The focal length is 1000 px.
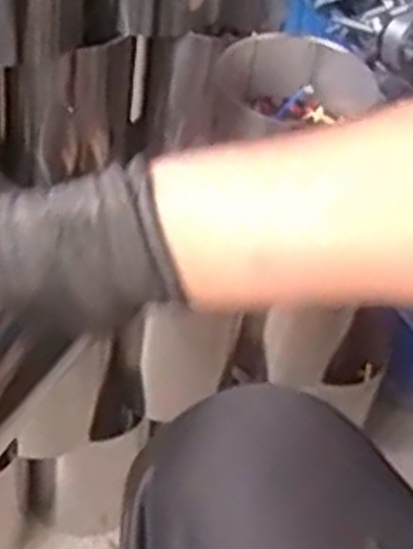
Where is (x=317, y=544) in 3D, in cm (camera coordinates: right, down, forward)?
(4.7, 11.8, 46.0)

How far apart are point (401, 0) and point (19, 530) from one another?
2.841 ft

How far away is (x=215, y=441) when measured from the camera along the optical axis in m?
0.48

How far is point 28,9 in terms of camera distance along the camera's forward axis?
72.6cm

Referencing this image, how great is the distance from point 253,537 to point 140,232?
0.14 meters

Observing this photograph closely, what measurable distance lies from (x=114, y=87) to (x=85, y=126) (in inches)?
1.93

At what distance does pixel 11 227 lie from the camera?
1.401 ft

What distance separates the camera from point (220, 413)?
1.604ft

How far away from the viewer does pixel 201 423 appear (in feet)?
1.59

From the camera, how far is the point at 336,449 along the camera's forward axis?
49.9cm

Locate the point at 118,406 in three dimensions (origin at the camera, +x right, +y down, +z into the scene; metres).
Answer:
(-0.081, 0.120, 0.922)

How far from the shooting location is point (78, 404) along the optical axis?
0.88m

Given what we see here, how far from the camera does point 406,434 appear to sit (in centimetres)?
112.6

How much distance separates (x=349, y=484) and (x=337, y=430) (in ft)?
0.11

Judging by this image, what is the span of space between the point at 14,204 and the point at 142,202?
5.8 cm

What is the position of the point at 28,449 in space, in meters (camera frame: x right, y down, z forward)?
(-0.158, 0.154, 0.886)

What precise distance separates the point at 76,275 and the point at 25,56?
0.37 metres

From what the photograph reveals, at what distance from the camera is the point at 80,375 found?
34.15 inches
